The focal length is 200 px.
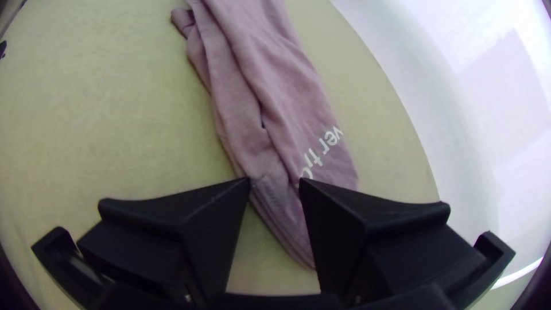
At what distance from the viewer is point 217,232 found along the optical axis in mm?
64

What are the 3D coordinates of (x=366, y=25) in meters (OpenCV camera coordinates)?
(0.293, -0.344, 0.524)

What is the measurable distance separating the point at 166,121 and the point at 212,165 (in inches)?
1.70

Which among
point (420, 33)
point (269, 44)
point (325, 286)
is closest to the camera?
point (325, 286)

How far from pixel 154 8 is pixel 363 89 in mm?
317

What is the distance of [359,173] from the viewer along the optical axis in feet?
0.65

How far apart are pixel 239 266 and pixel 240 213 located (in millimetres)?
42

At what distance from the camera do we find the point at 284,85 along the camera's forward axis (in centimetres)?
15.5

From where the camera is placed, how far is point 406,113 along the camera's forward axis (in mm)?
404

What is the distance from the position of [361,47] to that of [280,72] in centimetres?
37.7

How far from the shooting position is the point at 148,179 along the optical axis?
0.314 ft

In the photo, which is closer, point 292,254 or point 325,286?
point 325,286

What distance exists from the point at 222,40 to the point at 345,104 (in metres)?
0.17

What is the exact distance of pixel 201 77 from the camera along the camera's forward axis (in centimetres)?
13.9

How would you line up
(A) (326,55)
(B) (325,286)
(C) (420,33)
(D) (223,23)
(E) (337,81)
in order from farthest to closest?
(C) (420,33)
(A) (326,55)
(E) (337,81)
(D) (223,23)
(B) (325,286)

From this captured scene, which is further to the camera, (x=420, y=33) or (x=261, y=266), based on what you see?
(x=420, y=33)

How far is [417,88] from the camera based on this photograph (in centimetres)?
44.1

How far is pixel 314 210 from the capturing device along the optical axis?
0.271 ft

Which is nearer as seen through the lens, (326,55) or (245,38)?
(245,38)

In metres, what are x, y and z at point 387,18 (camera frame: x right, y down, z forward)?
(0.343, -0.349, 0.460)

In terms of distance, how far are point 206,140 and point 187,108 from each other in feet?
0.09

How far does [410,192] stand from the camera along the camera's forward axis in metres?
0.25

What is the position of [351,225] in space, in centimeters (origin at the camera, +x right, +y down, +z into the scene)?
(2.2, 2.7, 4.9)
